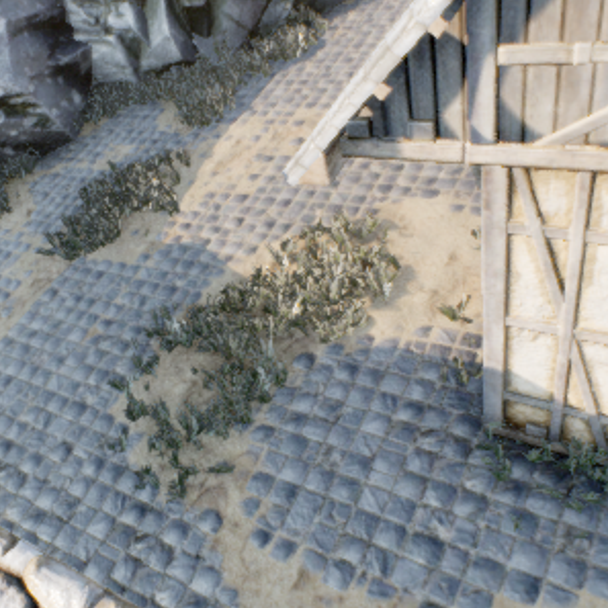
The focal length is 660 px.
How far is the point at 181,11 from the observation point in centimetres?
1261

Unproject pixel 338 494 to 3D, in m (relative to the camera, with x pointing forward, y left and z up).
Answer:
(6.04, -0.26, -1.70)

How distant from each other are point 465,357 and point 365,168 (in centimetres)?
363

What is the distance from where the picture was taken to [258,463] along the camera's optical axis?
6378mm

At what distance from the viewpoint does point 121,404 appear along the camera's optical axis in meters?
7.18

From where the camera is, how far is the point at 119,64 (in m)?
12.8

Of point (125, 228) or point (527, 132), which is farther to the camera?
point (125, 228)

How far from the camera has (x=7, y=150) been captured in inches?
454

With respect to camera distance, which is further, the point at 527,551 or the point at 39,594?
the point at 527,551

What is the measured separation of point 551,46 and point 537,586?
3859mm

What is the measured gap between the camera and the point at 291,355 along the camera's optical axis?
23.9 feet

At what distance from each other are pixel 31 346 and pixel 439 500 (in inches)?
209

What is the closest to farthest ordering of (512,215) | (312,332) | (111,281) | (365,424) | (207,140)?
(512,215) < (365,424) < (312,332) < (111,281) < (207,140)

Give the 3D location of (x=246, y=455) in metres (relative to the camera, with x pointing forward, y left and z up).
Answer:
(6.46, 0.61, -1.49)

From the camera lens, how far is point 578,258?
4.52 meters

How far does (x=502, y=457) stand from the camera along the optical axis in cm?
605

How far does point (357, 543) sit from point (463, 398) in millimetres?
1757

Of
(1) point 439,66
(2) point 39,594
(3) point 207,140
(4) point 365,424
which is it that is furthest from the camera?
(3) point 207,140

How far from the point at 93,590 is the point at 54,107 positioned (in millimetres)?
11155

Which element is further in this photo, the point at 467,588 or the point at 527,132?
the point at 467,588

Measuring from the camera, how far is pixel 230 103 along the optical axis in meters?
11.4

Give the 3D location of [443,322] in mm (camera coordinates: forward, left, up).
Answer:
(7273, -1379, -190)

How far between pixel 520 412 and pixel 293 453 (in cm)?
202
